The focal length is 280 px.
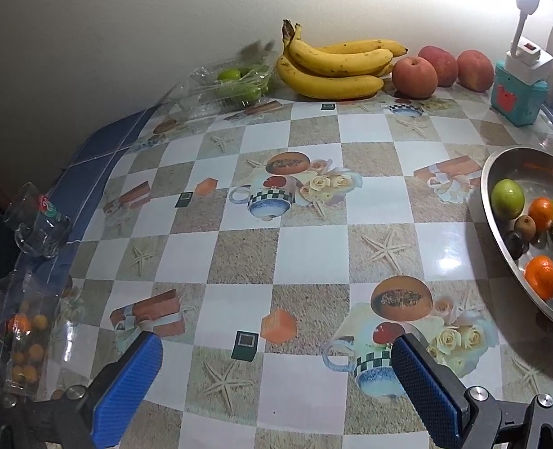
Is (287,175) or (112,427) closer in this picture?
(112,427)

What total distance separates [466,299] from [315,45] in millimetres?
487

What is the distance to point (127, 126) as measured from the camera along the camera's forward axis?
55.7 cm

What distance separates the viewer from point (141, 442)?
169 millimetres

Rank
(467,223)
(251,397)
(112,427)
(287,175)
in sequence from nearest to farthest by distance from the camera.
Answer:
(112,427)
(251,397)
(467,223)
(287,175)

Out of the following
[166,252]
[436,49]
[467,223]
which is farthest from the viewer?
[436,49]

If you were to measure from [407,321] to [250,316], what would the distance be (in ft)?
0.429

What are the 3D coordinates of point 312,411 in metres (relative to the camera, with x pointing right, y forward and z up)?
(0.027, 0.168, -0.136)

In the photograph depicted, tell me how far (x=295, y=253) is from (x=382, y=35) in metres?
0.451

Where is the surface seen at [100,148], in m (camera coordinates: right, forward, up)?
(-0.406, 0.535, 0.188)

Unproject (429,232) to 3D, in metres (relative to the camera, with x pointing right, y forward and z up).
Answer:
(0.145, 0.233, -0.004)

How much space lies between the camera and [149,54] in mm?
479

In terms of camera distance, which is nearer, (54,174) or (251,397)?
(251,397)

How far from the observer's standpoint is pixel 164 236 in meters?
0.308

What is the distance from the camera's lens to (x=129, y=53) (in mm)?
475

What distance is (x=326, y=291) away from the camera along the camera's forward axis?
0.738ft

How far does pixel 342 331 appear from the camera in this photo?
0.201m

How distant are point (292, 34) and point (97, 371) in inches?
21.62

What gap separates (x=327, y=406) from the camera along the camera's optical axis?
0.168m

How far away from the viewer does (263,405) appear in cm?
17.8

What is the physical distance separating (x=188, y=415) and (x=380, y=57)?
1.653 ft

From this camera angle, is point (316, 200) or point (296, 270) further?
point (316, 200)

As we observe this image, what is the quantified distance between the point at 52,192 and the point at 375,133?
0.688 meters
